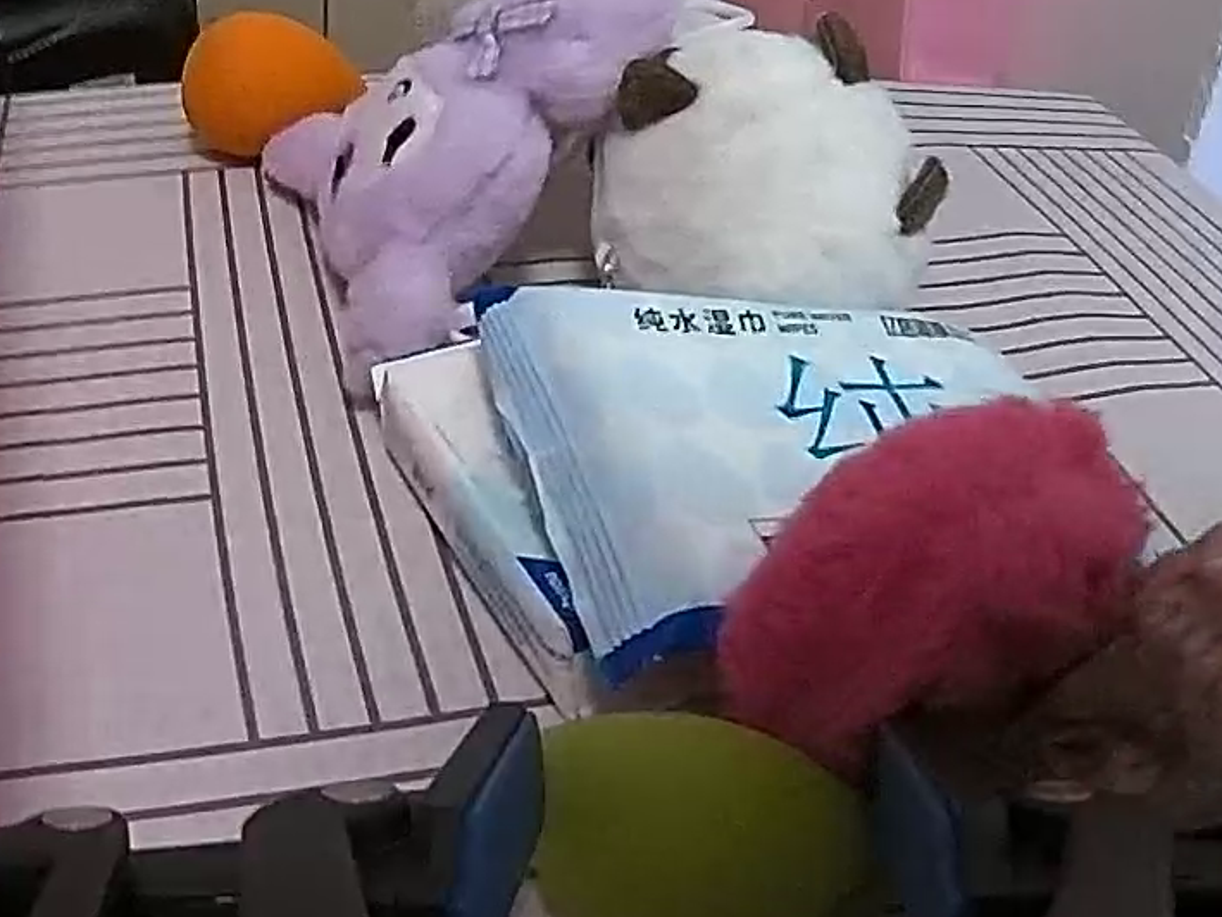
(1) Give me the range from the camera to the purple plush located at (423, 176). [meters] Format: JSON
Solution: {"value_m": 0.267}
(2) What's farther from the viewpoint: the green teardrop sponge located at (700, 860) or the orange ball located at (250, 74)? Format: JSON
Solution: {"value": "orange ball"}
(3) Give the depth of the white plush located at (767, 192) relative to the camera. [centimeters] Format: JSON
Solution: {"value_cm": 26.0}
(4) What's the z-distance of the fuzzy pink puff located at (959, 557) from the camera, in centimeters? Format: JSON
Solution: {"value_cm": 14.6}
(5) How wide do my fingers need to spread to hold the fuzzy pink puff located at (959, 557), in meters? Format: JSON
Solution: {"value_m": 0.034}
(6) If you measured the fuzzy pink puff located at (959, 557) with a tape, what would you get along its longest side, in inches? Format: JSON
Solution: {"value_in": 2.3}
